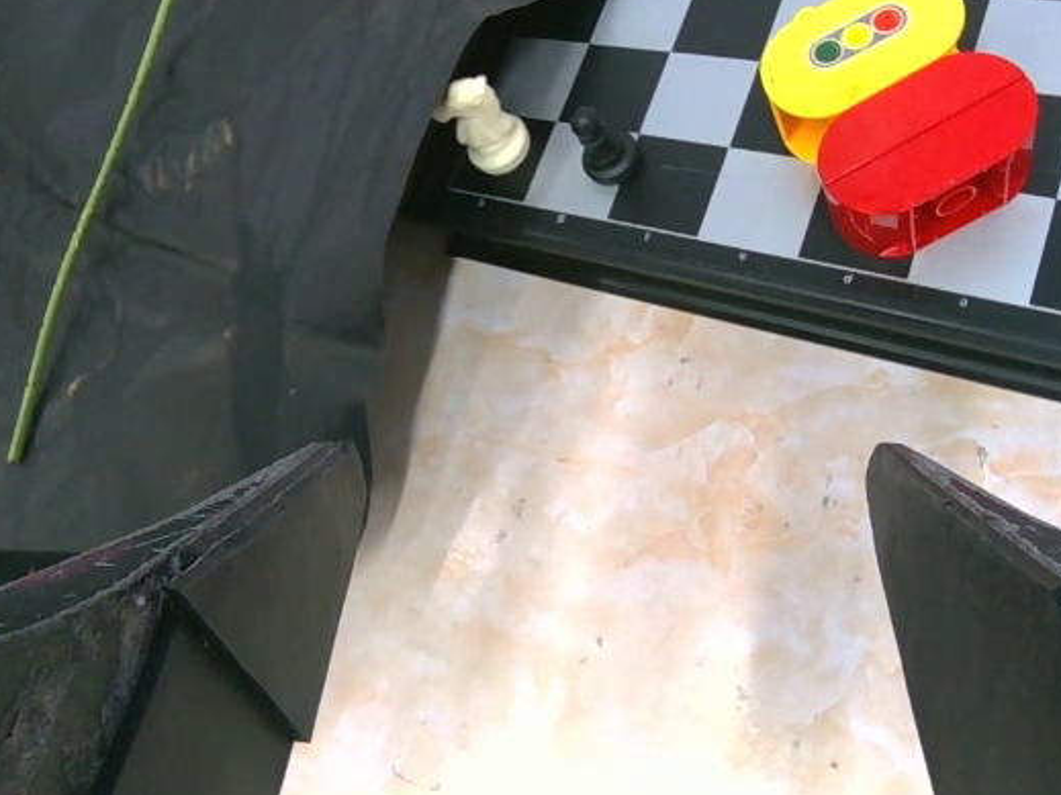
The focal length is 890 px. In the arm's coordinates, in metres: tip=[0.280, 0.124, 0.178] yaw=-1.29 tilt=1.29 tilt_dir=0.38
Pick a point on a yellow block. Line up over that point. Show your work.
Yellow block: at (861, 37)
Going straight down, the gripper lands at: (782, 586)
Error right in the image ≈ 0.049 m
Error up in the image ≈ 0.150 m
Image right, in the arm's axes = (cos(yaw), sin(yaw)) = (cos(-1.29), sin(-1.29)) = (0.277, -0.961)
Image up, in the arm's axes = (-sin(yaw), cos(yaw)) = (0.961, 0.277)
Move = error right × image right + error up × image up = 0.049 × (0.277, -0.961) + 0.150 × (0.961, 0.277) = (0.158, -0.006) m
Target = tip + move = (0.280, 0.124) + (0.158, -0.006) = (0.438, 0.118) m
Length of the move = √(0.158² + (-0.006)²) = 0.158 m
Lined up to begin with (within 0.02 m)? 0.158 ≥ 0.02, so no
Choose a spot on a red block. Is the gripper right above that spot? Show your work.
Red block: at (927, 148)
Going straight down, the gripper lands at: (782, 586)
Error right in the image ≈ 0.062 m
Error up in the image ≈ 0.109 m
Image right, in the arm's axes = (cos(yaw), sin(yaw)) = (cos(-1.29), sin(-1.29)) = (0.277, -0.961)
Image up, in the arm's axes = (-sin(yaw), cos(yaw)) = (0.961, 0.277)
Move = error right × image right + error up × image up = 0.062 × (0.277, -0.961) + 0.109 × (0.961, 0.277) = (0.122, -0.029) m
Target = tip + move = (0.280, 0.124) + (0.122, -0.029) = (0.402, 0.095) m
Length of the move = √(0.122² + (-0.029)²) = 0.125 m
Lined up (within 0.02 m)? 0.125 ≥ 0.02, so no
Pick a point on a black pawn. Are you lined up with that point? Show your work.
Black pawn: at (608, 144)
Going straight down, the gripper lands at: (782, 586)
Error right in the image ≈ -0.042 m
Error up in the image ≈ 0.146 m
Image right, in the arm's axes = (cos(yaw), sin(yaw)) = (cos(-1.29), sin(-1.29)) = (0.277, -0.961)
Image up, in the arm's axes = (-sin(yaw), cos(yaw)) = (0.961, 0.277)
Move = error right × image right + error up × image up = -0.042 × (0.277, -0.961) + 0.146 × (0.961, 0.277) = (0.129, 0.081) m
Target = tip + move = (0.280, 0.124) + (0.129, 0.081) = (0.409, 0.205) m
Length of the move = √(0.129² + 0.081²) = 0.152 m
Lined up (within 0.02 m)? 0.152 ≥ 0.02, so no
